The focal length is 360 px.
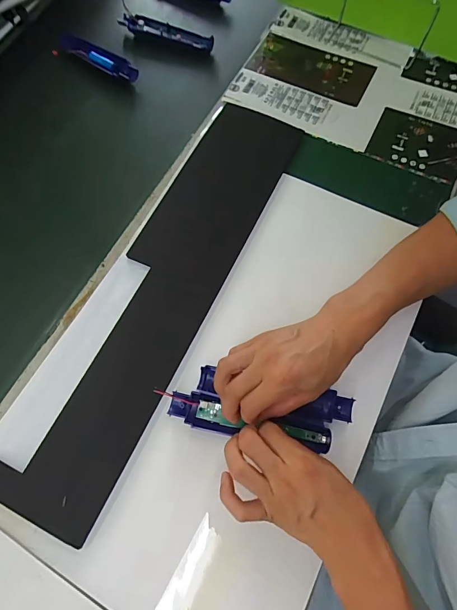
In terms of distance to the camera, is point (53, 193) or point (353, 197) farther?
point (53, 193)

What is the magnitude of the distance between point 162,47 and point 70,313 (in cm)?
52.0

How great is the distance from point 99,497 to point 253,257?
1.141 ft

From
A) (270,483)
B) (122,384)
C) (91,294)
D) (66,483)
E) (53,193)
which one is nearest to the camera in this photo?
(270,483)

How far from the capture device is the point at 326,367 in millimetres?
331

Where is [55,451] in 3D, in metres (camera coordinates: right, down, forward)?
(-0.200, 0.170, 0.413)

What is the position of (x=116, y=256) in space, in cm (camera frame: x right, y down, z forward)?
(-14.9, -6.5, 47.6)

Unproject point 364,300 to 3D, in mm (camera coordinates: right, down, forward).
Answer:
(133, -4, 350)

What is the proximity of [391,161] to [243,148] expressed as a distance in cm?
22.5

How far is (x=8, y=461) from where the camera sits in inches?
15.22

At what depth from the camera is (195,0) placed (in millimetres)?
704

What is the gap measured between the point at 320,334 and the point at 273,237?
0.201 meters

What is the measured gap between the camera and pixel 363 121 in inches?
22.10

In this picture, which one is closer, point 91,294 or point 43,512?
point 43,512

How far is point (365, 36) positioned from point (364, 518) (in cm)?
74.5

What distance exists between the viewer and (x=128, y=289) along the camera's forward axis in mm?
463

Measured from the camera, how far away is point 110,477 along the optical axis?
0.420m

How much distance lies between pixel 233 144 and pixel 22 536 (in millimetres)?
570

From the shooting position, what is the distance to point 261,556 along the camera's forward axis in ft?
1.186

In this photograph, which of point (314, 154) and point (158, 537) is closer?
point (158, 537)

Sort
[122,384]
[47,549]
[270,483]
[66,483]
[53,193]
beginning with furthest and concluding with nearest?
[53,193] → [122,384] → [66,483] → [47,549] → [270,483]

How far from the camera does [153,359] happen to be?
521 millimetres

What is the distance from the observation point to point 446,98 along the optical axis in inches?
22.73
